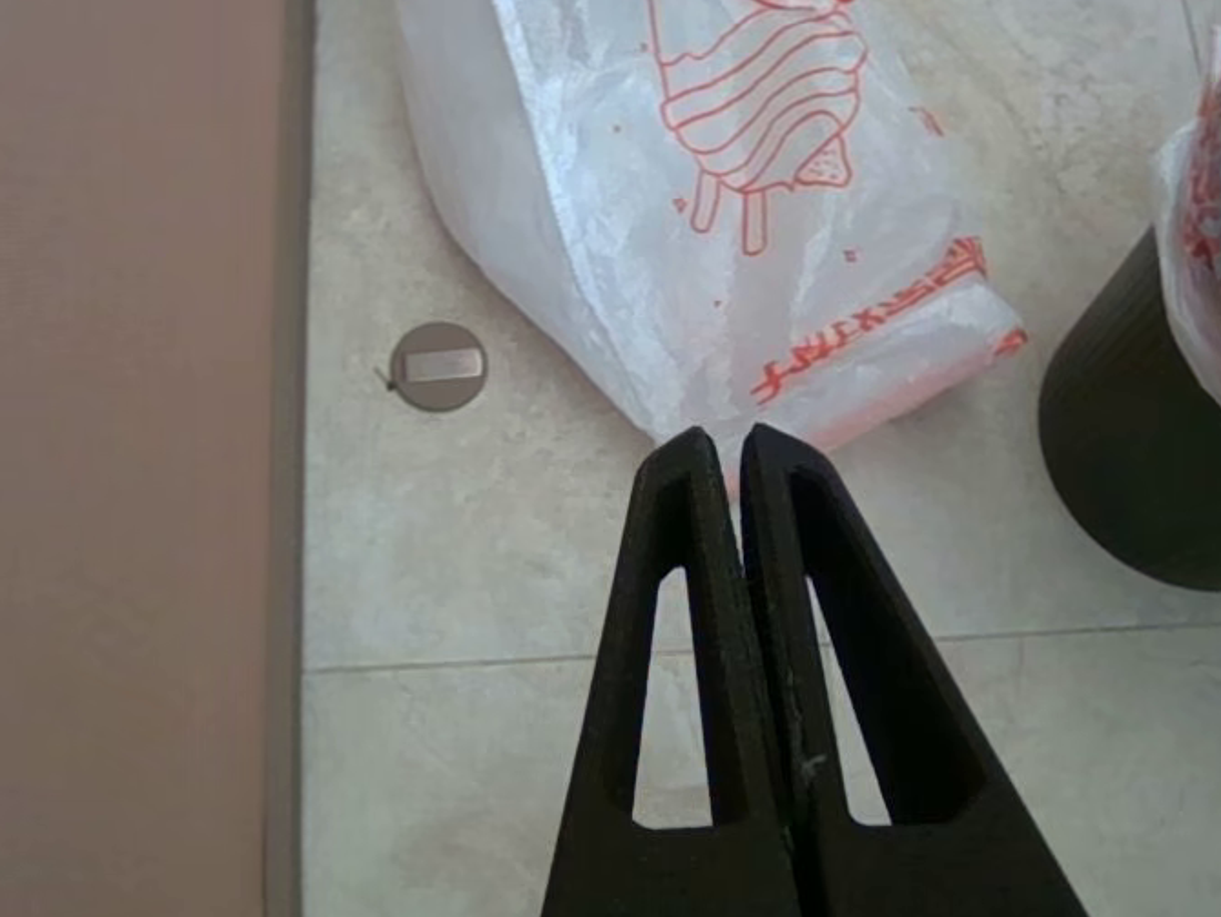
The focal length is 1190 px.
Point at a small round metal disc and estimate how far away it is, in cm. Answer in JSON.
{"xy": [441, 356], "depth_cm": 73.0}
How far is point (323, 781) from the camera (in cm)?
64.1
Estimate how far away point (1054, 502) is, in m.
0.725
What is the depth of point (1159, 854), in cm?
66.8
